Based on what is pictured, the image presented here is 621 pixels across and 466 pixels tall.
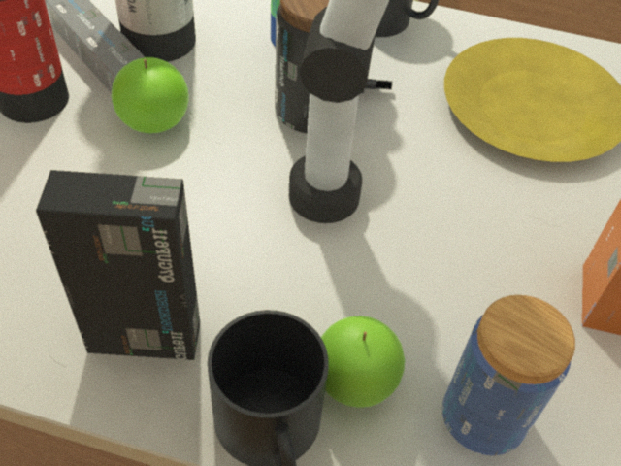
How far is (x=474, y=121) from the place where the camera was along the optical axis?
820 millimetres

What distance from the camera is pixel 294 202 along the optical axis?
73.0 cm

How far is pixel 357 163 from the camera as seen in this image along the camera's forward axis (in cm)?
78.9

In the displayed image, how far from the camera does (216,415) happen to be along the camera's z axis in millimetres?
551

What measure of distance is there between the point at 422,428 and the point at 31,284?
0.37 meters

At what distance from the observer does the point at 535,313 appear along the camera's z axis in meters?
0.52

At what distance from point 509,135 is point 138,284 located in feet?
1.52

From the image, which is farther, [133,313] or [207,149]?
[207,149]

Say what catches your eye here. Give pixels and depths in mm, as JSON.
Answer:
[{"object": "plate", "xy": [536, 99], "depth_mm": 863}]

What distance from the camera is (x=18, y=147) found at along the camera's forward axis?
77.9 centimetres

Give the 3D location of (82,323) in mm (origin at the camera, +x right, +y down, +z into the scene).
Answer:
(-182, 72, 594)

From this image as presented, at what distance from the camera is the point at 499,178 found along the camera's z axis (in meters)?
0.79

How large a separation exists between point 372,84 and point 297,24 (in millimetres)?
166

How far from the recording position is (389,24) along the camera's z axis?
916mm

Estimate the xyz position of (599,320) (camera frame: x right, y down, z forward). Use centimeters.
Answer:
(25.7, 7.8, 66.2)

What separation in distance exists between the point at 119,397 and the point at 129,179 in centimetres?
20.1

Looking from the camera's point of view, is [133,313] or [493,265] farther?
[493,265]

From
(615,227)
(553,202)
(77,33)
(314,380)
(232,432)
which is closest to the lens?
(232,432)
